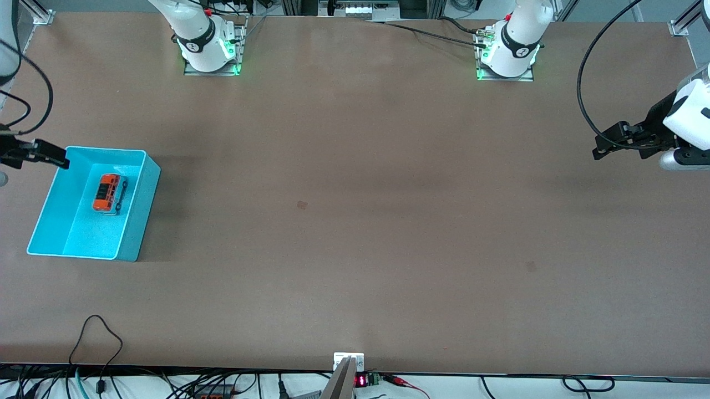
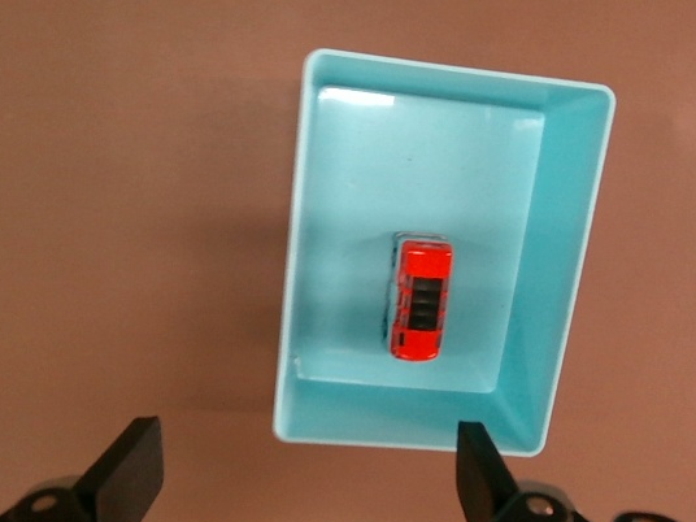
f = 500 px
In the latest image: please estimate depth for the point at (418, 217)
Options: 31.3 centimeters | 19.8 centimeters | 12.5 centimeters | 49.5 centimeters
49.5 centimeters
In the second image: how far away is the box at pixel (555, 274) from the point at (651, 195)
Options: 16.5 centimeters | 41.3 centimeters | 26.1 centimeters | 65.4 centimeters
16.5 centimeters
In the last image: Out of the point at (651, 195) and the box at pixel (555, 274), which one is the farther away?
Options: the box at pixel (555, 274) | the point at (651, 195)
the point at (651, 195)
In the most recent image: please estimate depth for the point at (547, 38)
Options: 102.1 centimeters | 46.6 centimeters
46.6 centimeters
